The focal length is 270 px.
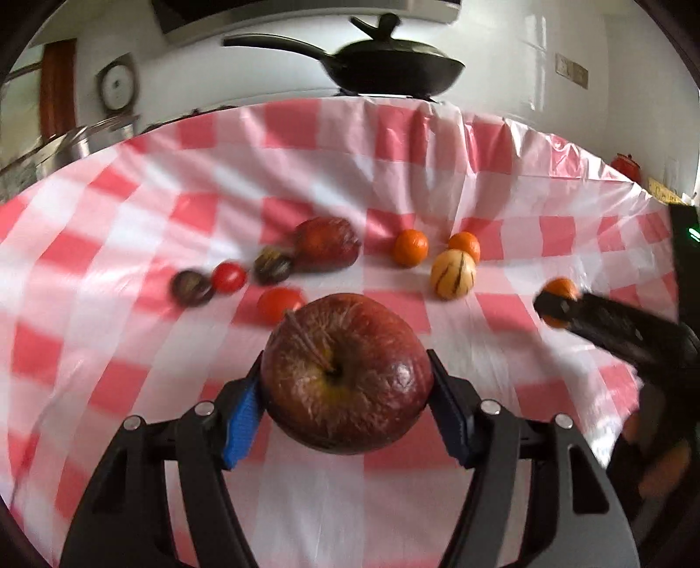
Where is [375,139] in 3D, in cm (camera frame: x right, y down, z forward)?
(2.5, -13.9, 22.5)

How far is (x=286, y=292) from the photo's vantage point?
205mm

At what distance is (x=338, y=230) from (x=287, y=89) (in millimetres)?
707

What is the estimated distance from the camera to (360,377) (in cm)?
8.3

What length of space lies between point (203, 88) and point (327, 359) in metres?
0.98

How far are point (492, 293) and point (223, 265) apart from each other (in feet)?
0.88

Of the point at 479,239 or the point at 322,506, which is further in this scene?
the point at 479,239

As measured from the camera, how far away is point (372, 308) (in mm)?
97

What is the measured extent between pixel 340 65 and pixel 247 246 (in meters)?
0.37

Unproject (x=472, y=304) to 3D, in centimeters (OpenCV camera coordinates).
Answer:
(11.8, 1.6, 23.9)

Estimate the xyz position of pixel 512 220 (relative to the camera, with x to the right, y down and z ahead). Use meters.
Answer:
(0.190, -0.078, 0.265)

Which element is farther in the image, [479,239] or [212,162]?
[479,239]

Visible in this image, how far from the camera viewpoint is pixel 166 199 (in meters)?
0.25

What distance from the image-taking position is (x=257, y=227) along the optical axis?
27.9 centimetres

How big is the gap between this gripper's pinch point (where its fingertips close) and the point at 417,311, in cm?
11.7

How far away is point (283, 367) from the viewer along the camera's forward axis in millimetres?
86

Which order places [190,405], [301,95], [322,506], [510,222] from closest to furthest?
[322,506]
[190,405]
[510,222]
[301,95]

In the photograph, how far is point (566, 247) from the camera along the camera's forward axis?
0.26 m

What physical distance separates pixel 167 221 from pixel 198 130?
0.343 ft

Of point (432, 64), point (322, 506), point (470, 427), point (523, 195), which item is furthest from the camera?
point (432, 64)

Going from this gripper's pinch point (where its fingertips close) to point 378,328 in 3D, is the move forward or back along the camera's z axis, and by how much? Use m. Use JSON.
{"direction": "back", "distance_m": 0.040}

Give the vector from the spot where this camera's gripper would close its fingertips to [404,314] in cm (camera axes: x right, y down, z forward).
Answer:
(4.7, -1.2, 9.6)

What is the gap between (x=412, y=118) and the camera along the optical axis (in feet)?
0.69

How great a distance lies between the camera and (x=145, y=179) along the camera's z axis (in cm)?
23.6

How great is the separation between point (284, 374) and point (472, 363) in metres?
0.15

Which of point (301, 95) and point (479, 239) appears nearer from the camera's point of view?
point (479, 239)

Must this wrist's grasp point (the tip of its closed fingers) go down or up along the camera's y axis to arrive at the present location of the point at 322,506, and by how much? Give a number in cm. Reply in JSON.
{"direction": "down", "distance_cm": 8.1}
